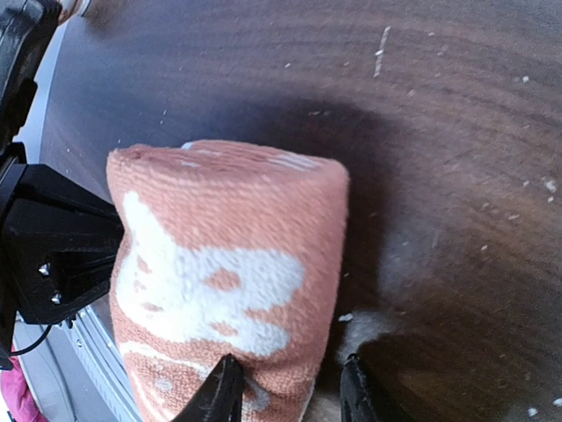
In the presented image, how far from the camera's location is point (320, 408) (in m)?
0.102

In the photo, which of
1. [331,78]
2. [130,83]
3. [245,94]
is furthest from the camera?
[130,83]

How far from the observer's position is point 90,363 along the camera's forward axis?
260 mm

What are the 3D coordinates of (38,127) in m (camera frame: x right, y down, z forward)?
(-0.409, -0.134, 0.361)

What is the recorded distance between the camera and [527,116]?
60 mm

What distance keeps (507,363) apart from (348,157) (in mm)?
84

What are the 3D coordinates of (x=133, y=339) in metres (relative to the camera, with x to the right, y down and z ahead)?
(-0.052, 0.045, 0.086)

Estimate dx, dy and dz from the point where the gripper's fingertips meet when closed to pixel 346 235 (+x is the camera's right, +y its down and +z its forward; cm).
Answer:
(1.8, -4.6, 0.2)

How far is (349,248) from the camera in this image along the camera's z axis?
0.093 m

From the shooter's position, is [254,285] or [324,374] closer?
[254,285]

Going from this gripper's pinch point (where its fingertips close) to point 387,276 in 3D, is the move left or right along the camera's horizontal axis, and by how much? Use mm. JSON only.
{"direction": "right", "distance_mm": 30}

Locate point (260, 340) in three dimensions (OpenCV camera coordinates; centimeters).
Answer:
(-0.7, 3.7, 7.9)

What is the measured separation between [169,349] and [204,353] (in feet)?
0.041

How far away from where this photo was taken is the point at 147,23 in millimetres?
160

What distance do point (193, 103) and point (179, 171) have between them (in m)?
0.071

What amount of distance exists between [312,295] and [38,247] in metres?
0.102

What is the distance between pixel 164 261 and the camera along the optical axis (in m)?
0.078

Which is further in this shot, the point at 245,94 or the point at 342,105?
the point at 245,94

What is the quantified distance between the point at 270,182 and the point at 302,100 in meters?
0.041

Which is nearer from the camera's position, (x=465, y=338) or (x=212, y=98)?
(x=465, y=338)

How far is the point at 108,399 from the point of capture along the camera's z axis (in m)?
0.244

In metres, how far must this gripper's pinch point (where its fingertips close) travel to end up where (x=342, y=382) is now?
0.021

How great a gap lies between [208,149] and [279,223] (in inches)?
1.52

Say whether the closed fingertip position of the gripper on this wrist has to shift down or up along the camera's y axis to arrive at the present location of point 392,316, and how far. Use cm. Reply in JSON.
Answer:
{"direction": "up", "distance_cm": 2.1}

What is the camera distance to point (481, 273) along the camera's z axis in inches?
2.77

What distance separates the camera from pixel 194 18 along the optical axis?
0.132 meters

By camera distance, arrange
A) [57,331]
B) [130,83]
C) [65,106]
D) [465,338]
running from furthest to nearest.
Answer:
1. [57,331]
2. [65,106]
3. [130,83]
4. [465,338]
